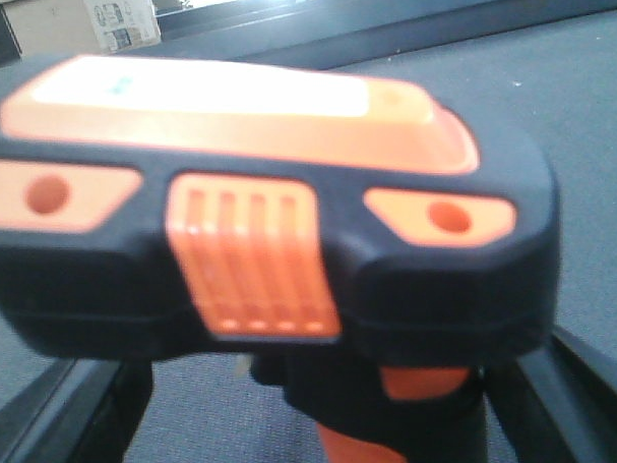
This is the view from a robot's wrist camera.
- Is pixel (561, 431) nearer than 140 mm to the camera or not?
- yes
- quick check: the orange handle at (377, 454) or the printed cardboard box at (82, 21) closer to cam?
- It's the orange handle.
- Guess how far pixel (345, 361) is from the lens.
- Approximately 80 mm.
- closer one? pixel (269, 450) / pixel (412, 40)
- Pixel (269, 450) sits closer.
- How far is pixel (59, 74) from where the picture was taken?
- Depth: 70 mm.
